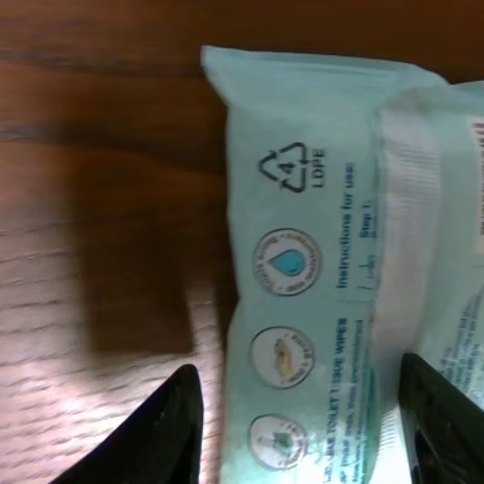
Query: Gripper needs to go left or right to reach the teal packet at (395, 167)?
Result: Confirmed: right.
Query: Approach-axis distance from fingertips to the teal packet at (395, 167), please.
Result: Roughly 14 millimetres.
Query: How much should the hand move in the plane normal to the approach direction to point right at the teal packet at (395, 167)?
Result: It's 22 millimetres right and 48 millimetres up.
